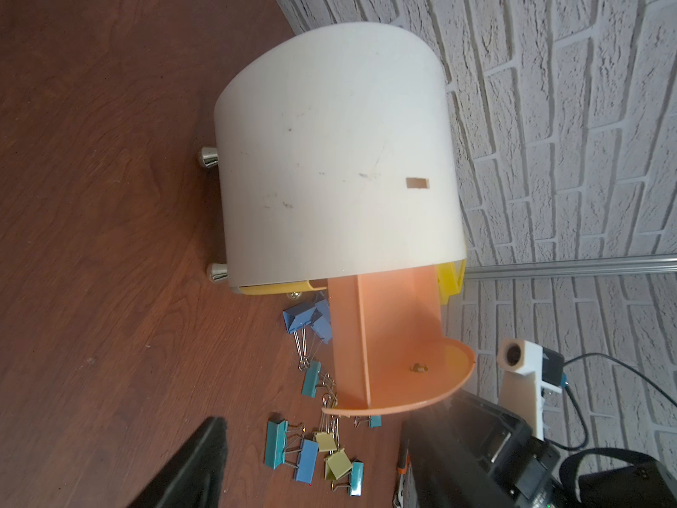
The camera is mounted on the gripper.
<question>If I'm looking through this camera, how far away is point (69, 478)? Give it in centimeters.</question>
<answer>Point (69, 478) sits about 20.9cm away.</answer>
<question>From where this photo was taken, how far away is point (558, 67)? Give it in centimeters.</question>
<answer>The depth is 48.1cm.</answer>
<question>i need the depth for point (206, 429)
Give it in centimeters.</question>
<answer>I'd say 8.0cm.</answer>
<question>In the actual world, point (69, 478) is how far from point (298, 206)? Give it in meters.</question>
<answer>roughly 0.271m</answer>
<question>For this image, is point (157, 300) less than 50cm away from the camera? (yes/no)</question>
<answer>yes</answer>
